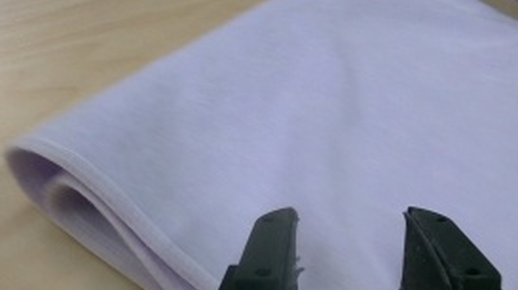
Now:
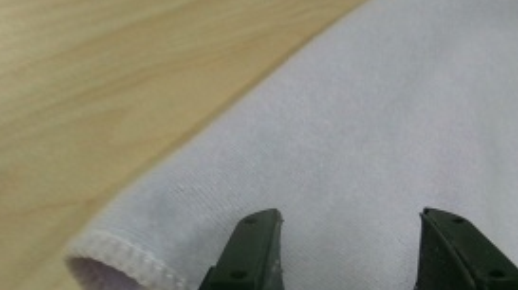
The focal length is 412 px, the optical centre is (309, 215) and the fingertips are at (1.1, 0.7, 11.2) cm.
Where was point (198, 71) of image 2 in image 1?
[150, 24]
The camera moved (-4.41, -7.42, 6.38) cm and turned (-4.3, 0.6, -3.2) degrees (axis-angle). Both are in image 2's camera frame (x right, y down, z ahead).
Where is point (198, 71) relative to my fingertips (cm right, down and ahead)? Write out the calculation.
In image 1: (150, 24)
Lens distortion: small
Without the rotation = (150, 24) rotated by (4.3, -0.6, 3.2) degrees = (151, -25)
Disparity in y = -25 - 71 = -96 px
Pixels from centre = -25 - 215 = -240 px
Depth = (focal length * move down - pixels from centre * move ahead) / disparity = (412 * (-7.42) - (-240) * 6.38) / (-96) = (-3057.04 - (-1531.2)) / (-96) = -1525.84 / (-96) = 15.9 cm
Right of the camera = (x - centre x) * depth / focal length = (198 - 309) * 15.9 / 412 = -4.3 cm
Down from the camera = (y - centre y) * depth / focal length = (71 - 215) * 15.9 / 412 = -5.6 cm
From the fingertips = (right, down, depth) - fingertips = (-4.3, -5.6, 15.9) - (1.1, 0.7, 11.2) = (-5.4, -6.3, 4.7) cm
If I closed now, would that point be between the fingertips? no
